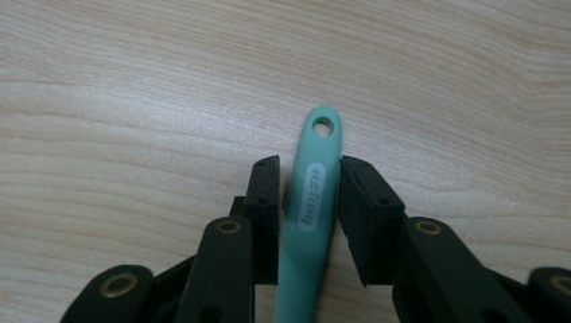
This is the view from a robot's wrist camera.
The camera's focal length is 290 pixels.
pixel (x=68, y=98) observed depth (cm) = 12.1
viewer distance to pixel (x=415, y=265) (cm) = 6.1
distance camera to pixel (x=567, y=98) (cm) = 11.4
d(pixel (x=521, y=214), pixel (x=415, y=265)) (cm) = 8.0
